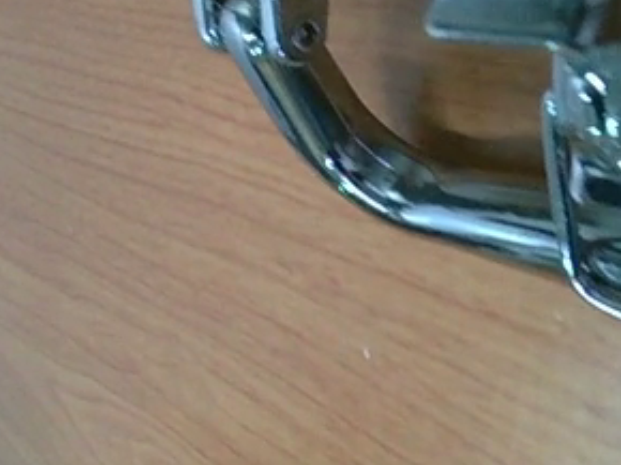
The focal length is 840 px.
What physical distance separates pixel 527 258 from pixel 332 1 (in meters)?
0.05

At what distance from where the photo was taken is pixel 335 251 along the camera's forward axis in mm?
141

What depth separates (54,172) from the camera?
0.22 m

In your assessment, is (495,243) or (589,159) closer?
(589,159)

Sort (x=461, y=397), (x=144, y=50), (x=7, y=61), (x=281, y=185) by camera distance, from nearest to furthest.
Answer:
(x=461, y=397)
(x=281, y=185)
(x=144, y=50)
(x=7, y=61)

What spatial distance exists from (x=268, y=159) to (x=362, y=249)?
0.086 ft

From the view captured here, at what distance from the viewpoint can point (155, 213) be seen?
0.607ft

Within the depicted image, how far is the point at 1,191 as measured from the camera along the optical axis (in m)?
0.26

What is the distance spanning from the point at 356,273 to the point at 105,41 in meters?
0.09

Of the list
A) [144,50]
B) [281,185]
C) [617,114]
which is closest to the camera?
[617,114]

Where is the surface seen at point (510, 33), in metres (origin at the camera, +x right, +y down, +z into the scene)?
(0.016, -0.016, 0.067)

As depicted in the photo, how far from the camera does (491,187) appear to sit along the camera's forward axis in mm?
108

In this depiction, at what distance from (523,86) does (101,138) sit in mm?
120

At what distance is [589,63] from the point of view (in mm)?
73

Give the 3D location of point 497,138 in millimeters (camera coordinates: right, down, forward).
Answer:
(24, -12, 111)

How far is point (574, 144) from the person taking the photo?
0.08 m

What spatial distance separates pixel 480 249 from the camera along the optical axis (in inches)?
4.26

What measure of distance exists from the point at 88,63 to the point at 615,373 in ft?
0.46

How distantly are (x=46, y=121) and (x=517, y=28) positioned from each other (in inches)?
7.06

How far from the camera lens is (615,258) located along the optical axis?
8.6cm

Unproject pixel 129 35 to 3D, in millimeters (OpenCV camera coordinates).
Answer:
(-40, -43, 179)

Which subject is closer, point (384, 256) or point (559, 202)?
point (559, 202)
